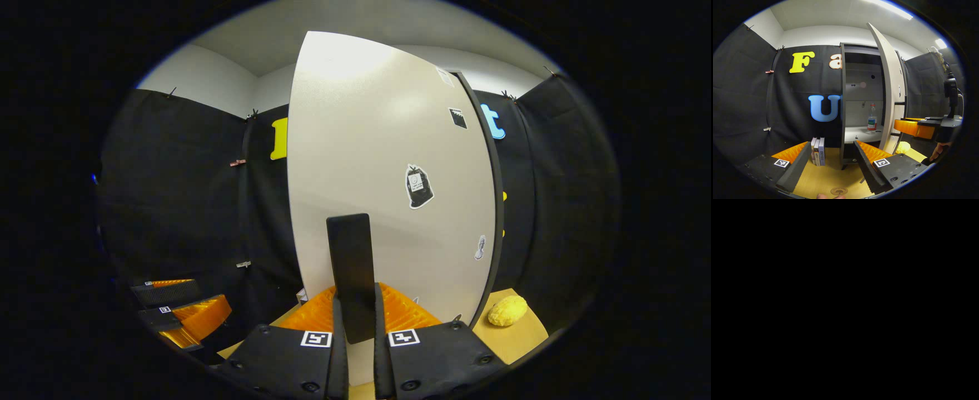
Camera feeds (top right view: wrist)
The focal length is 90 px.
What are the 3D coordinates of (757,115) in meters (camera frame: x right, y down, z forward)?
(-0.813, 0.173, 0.504)

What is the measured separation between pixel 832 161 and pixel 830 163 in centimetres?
4.6

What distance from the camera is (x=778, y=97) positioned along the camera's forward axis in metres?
0.751

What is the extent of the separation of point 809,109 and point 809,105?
38mm

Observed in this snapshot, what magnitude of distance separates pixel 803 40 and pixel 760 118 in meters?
1.230

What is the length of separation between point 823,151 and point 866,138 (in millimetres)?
295

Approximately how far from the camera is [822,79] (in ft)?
2.841

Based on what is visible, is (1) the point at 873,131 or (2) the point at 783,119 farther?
(2) the point at 783,119

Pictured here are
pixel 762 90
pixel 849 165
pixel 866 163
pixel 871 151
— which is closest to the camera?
pixel 866 163

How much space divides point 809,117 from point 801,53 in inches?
33.56

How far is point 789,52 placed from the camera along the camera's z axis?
0.786 metres

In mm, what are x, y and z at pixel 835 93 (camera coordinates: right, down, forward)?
(-106, -65, 877)

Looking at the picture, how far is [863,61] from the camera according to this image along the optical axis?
2.212 feet

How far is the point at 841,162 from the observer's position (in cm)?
43.9

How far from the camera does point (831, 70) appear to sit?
88.9 cm

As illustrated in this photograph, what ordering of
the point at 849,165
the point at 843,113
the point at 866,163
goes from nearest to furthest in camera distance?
the point at 866,163 → the point at 843,113 → the point at 849,165

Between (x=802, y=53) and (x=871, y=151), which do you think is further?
(x=802, y=53)

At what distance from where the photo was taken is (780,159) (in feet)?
0.187

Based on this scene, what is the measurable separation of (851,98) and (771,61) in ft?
3.436

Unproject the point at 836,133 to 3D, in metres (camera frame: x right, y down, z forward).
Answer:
(-0.084, 0.405, 0.857)

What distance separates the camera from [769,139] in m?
0.599

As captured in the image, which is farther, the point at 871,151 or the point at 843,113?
the point at 843,113

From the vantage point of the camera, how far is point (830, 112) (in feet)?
2.815
